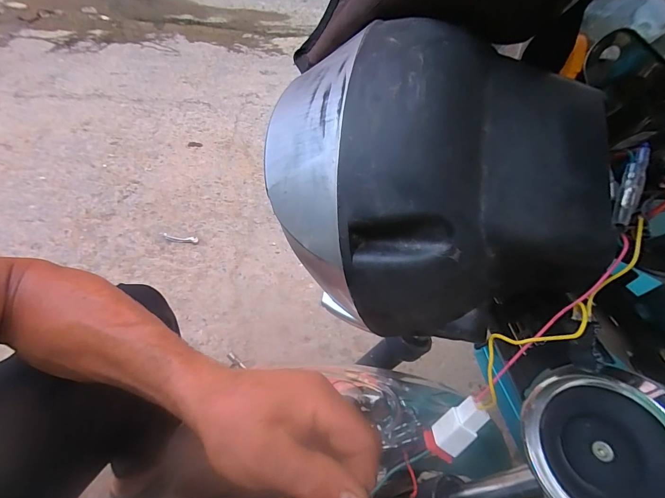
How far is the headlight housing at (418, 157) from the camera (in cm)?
19.1
